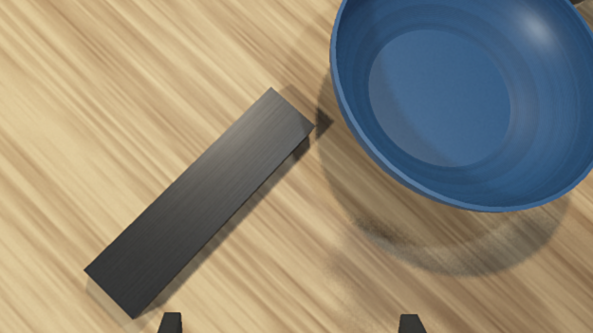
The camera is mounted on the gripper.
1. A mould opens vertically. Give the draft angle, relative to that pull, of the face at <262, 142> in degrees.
90
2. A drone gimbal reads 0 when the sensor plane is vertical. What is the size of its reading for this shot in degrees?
70
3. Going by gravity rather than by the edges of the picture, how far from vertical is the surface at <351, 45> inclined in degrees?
48
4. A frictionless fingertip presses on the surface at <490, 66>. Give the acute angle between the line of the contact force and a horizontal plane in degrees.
88
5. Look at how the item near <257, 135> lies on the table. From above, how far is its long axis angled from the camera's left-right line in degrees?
49
